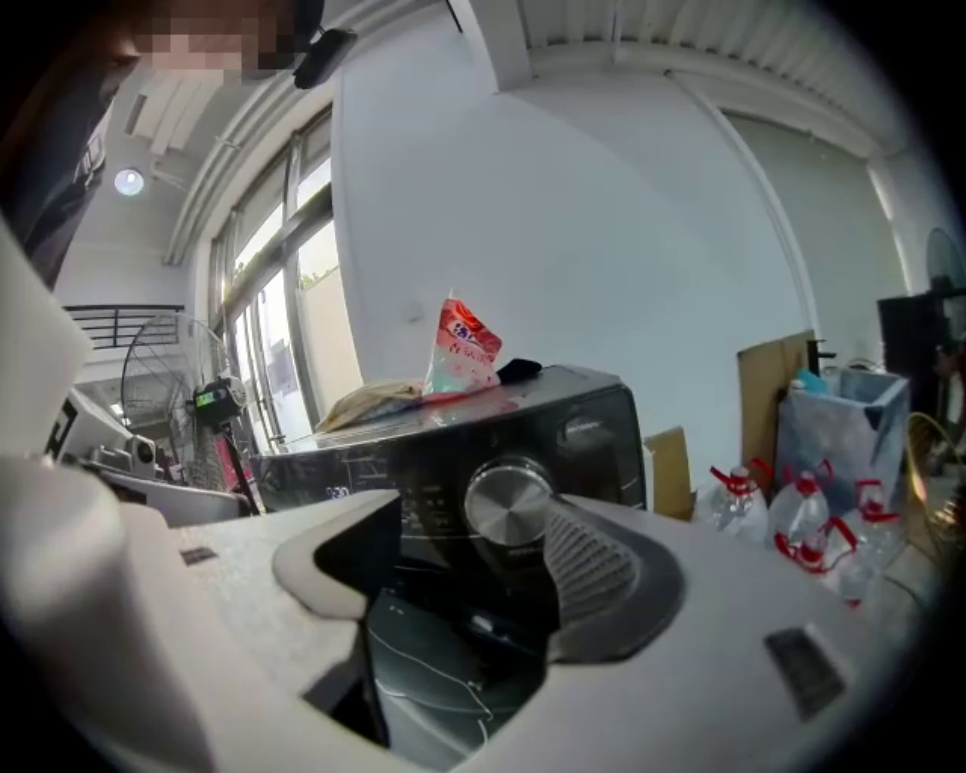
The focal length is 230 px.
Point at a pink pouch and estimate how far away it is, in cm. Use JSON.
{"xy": [464, 352], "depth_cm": 43.9}
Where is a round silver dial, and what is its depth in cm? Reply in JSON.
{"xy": [507, 495], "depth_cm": 14.7}
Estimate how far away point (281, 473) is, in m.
0.25
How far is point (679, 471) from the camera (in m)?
0.68
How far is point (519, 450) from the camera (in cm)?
16.1
